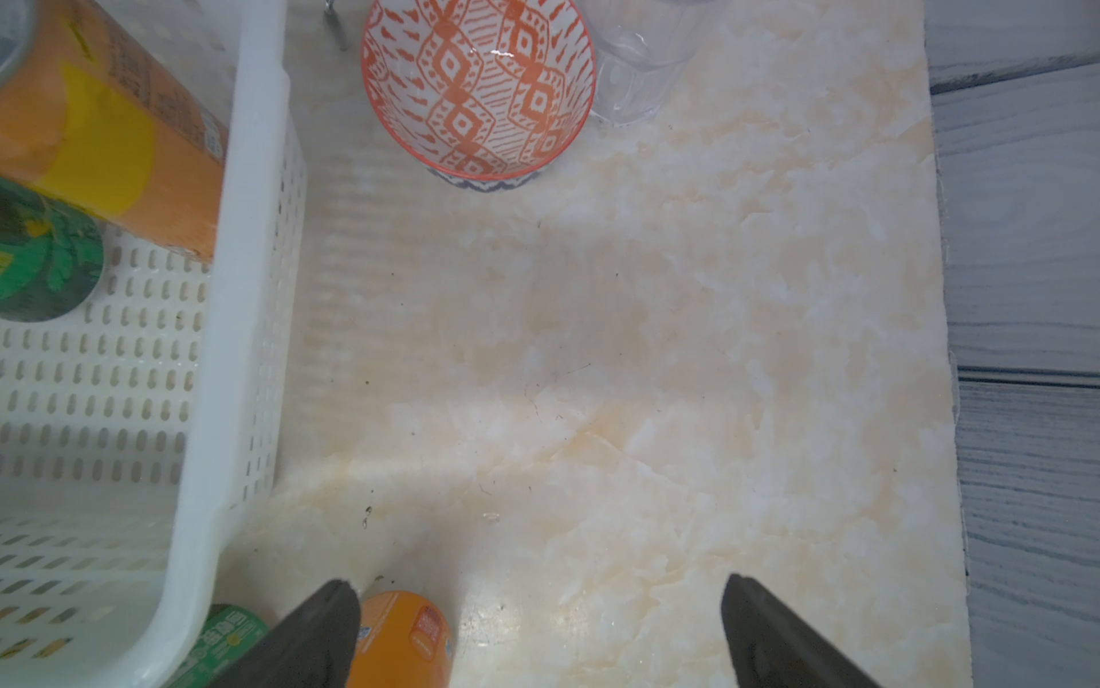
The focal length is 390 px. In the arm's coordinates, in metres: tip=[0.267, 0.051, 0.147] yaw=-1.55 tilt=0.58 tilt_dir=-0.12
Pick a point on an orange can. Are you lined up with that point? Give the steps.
Orange can: at (407, 643)
Where the gripper would land: (523, 480)
Offset right in the image ≈ -0.054 m
Offset up in the image ≈ -0.062 m
Image right, in the arm's axes = (cos(yaw), sin(yaw)) = (cos(-1.55), sin(-1.55)) = (0.021, -1.000)
Image up, in the arm's axes = (-sin(yaw), cos(yaw)) = (1.000, 0.021)
Move = offset right × image right + offset up × image up = -0.054 × (0.021, -1.000) + (-0.062) × (1.000, 0.021) = (-0.063, 0.053) m
New position = tip + move = (0.267, 0.051) + (-0.063, 0.053) = (0.204, 0.104) m
Distance to move = √((-0.063)² + 0.053²) = 0.082 m
Lined up (within 0.02 m)? 0.082 ≥ 0.02, so no
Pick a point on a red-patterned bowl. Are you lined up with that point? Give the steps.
Red-patterned bowl: at (479, 73)
Where the gripper would land: (523, 480)
Offset right in the image ≈ -0.031 m
Offset up in the image ≈ 0.227 m
Image right, in the arm's axes = (cos(yaw), sin(yaw)) = (cos(-1.55), sin(-1.55)) = (0.021, -1.000)
Image up, in the arm's axes = (-sin(yaw), cos(yaw)) = (1.000, 0.021)
Move = offset right × image right + offset up × image up = -0.031 × (0.021, -1.000) + 0.227 × (1.000, 0.021) = (0.226, 0.036) m
New position = tip + move = (0.267, 0.051) + (0.226, 0.036) = (0.493, 0.087) m
Distance to move = √(0.226² + 0.036²) = 0.229 m
Lined up (within 0.02 m)? 0.229 ≥ 0.02, so no
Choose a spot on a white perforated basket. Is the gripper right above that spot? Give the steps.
White perforated basket: at (143, 385)
Where the gripper would land: (523, 480)
Offset right in the image ≈ -0.210 m
Offset up in the image ≈ 0.048 m
Image right, in the arm's axes = (cos(yaw), sin(yaw)) = (cos(-1.55), sin(-1.55)) = (0.021, -1.000)
Image up, in the arm's axes = (-sin(yaw), cos(yaw)) = (1.000, 0.021)
Move = offset right × image right + offset up × image up = -0.210 × (0.021, -1.000) + 0.048 × (1.000, 0.021) = (0.044, 0.211) m
New position = tip + move = (0.267, 0.051) + (0.044, 0.211) = (0.311, 0.262) m
Distance to move = √(0.044² + 0.211²) = 0.216 m
Lined up (within 0.02 m)? 0.216 ≥ 0.02, so no
